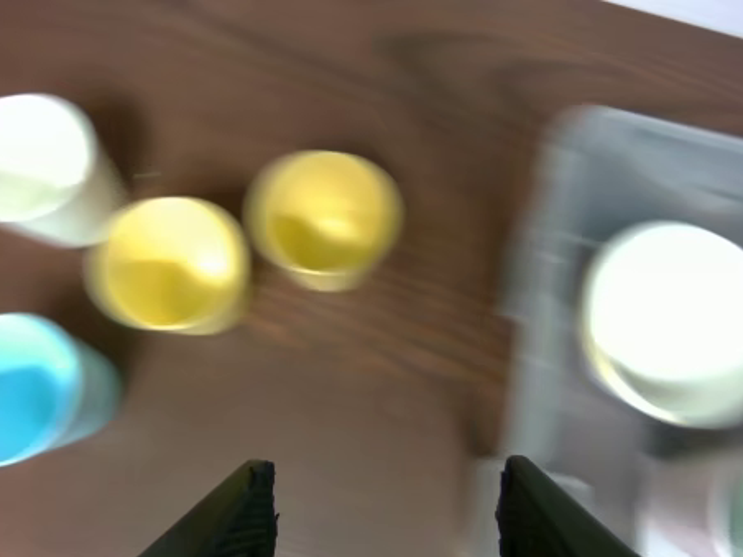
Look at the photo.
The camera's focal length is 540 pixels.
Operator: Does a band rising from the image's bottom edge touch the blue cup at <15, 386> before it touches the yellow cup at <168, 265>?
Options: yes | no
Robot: yes
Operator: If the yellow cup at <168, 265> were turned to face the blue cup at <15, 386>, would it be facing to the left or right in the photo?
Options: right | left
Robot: left
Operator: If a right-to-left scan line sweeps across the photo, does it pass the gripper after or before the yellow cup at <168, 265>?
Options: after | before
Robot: before
